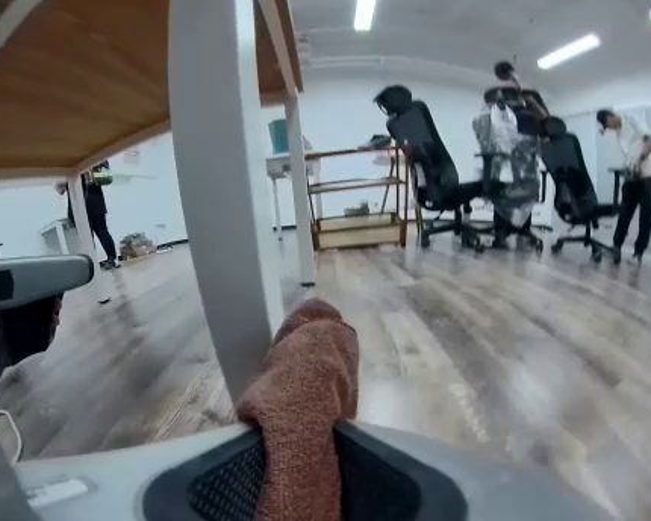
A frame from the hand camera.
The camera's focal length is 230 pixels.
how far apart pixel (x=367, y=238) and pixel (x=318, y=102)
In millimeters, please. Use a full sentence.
From pixel (x=367, y=238) to pixel (x=318, y=102) it is 3381 millimeters.
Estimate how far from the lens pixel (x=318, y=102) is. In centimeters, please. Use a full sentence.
Looking through the camera, pixel (x=318, y=102) is about 373.2 centimeters away.
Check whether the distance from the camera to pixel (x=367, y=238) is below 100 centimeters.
no
